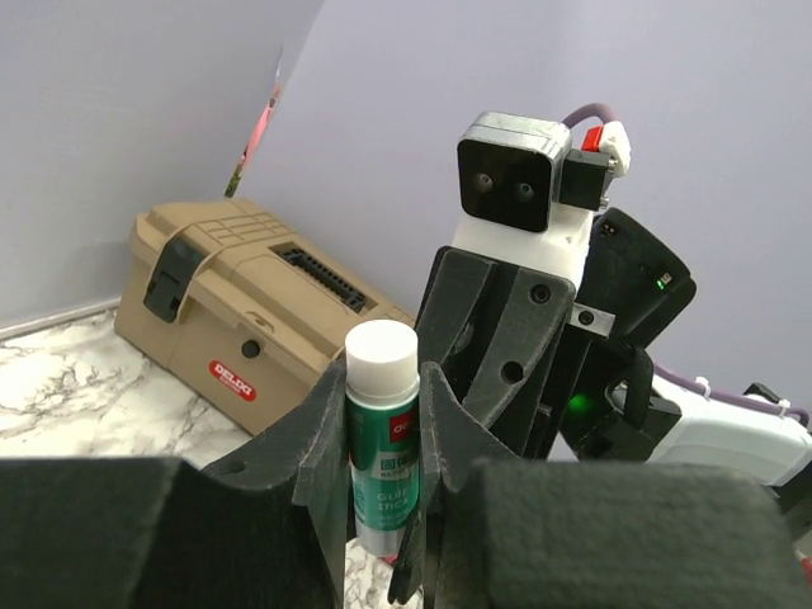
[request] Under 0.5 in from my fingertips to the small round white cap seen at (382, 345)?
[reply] Nope
